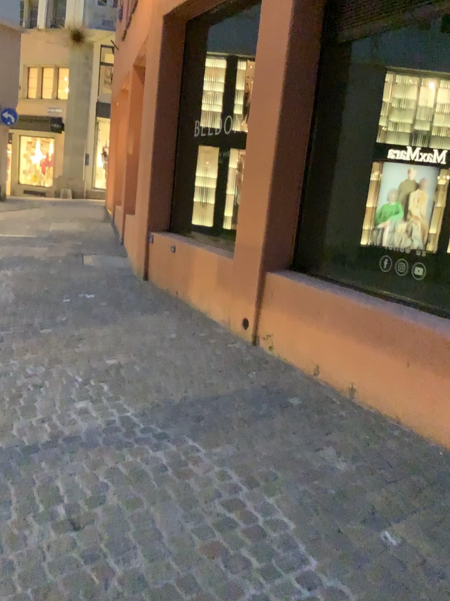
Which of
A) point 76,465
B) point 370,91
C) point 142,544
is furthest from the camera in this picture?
point 370,91

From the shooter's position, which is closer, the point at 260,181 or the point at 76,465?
the point at 76,465

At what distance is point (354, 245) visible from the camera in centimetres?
402

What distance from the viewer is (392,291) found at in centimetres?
363

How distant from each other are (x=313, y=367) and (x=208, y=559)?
2166 mm

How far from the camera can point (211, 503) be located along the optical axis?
2332 millimetres

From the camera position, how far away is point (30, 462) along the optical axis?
259 centimetres

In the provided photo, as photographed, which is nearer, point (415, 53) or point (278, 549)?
point (278, 549)

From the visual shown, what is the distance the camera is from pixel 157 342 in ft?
15.0

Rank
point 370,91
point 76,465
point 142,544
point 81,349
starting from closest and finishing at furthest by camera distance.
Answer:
point 142,544 < point 76,465 < point 370,91 < point 81,349

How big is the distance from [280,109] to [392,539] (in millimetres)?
3323

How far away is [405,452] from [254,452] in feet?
2.59

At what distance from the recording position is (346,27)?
400 cm

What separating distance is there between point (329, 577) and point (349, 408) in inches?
60.1

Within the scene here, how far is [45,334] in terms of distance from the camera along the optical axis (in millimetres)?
4600

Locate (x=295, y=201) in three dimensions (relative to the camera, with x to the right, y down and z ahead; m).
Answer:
(0.60, -0.83, 4.57)

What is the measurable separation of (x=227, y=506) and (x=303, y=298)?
2066 mm

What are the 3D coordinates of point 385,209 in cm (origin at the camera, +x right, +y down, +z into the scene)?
(110, -63, 374)

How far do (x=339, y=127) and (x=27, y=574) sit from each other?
3.57 m

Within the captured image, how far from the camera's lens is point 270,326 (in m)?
4.51

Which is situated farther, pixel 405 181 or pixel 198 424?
pixel 405 181

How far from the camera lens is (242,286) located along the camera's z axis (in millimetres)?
4815

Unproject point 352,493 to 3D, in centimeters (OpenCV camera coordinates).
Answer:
(57, 86, 247)
